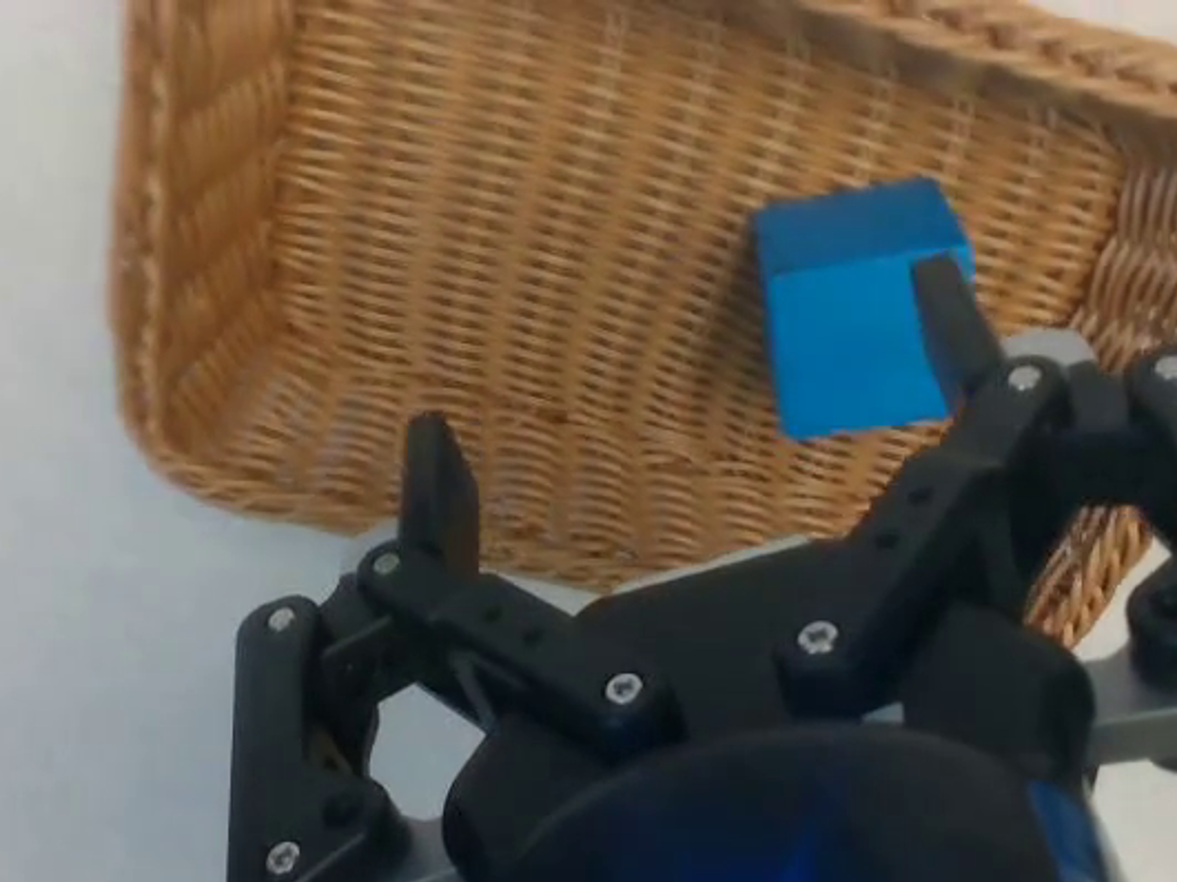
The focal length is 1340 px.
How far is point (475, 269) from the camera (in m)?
0.405
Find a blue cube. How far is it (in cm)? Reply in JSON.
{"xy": [858, 333], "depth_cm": 35.1}
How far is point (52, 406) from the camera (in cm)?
45.8
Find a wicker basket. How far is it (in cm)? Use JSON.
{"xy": [448, 242], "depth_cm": 40.0}
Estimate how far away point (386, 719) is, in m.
0.525
